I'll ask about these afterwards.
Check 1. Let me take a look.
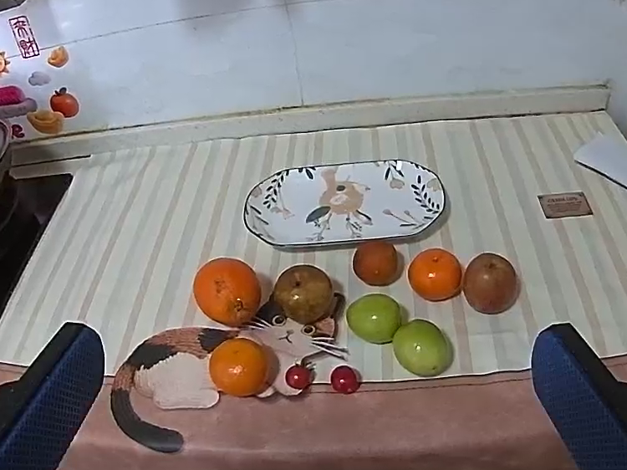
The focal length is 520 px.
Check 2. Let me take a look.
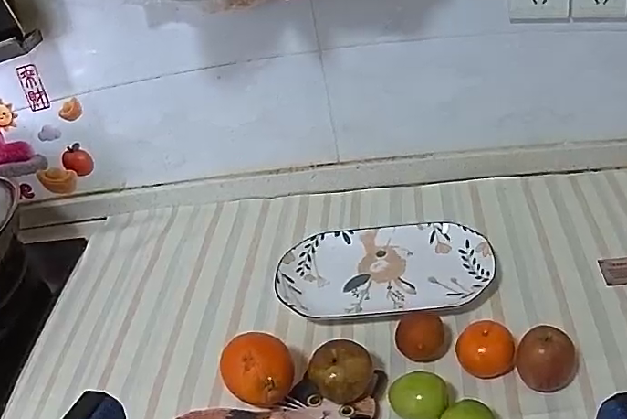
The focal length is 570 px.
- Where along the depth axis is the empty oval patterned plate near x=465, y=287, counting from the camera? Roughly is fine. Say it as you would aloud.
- sixty-eight centimetres
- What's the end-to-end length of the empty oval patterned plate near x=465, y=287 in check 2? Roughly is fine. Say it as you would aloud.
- twenty-eight centimetres
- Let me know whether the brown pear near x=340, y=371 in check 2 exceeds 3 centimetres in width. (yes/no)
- yes
